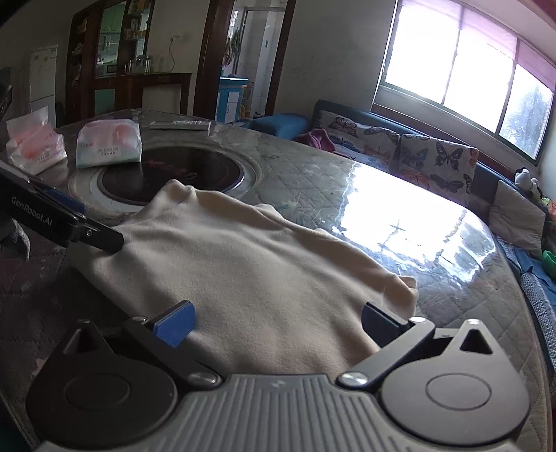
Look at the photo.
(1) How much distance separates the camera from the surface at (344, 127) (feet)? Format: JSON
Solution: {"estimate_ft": 5.4}
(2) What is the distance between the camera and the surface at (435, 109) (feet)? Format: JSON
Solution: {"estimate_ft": 6.4}
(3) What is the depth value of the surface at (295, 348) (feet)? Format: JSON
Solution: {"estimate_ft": 0.5}
